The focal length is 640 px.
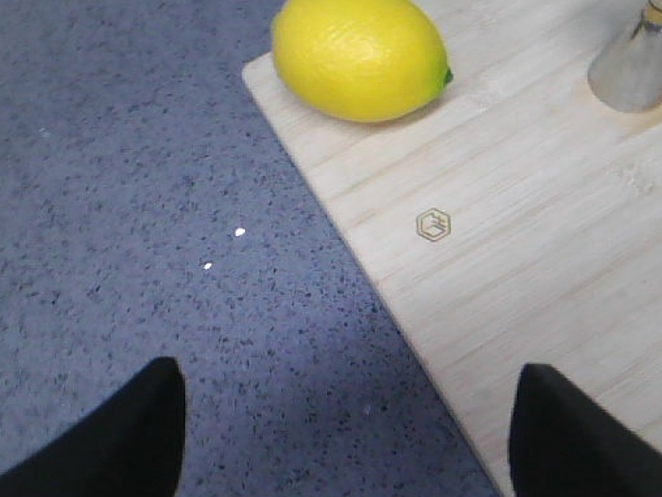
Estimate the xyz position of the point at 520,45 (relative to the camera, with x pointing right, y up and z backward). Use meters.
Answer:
(0.102, 0.109, -0.339)

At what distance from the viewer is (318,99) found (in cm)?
30.4

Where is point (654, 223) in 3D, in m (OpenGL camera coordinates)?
(0.150, 0.011, -0.294)

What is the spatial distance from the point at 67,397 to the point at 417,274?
178mm

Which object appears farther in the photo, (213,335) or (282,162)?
(282,162)

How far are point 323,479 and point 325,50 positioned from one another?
19.1cm

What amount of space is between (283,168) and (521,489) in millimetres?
261

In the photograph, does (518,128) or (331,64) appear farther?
(518,128)

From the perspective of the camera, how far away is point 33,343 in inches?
13.06

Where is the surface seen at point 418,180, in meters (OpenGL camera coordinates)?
(0.044, 0.034, -0.317)

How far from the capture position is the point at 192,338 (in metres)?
0.322

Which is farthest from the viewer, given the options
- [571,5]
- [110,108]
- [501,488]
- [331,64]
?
[110,108]

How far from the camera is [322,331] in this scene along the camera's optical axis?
31.5cm

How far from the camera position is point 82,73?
0.393m

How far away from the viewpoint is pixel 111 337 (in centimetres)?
32.8

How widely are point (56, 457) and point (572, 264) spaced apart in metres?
0.257

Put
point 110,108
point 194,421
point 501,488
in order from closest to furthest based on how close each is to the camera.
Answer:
point 501,488
point 194,421
point 110,108

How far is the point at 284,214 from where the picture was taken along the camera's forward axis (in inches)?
13.41

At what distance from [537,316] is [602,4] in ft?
0.594

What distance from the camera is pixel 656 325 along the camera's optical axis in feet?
0.914

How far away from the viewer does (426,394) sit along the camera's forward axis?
0.298m

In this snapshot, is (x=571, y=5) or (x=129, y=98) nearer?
(x=571, y=5)

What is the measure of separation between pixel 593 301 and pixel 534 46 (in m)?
0.142
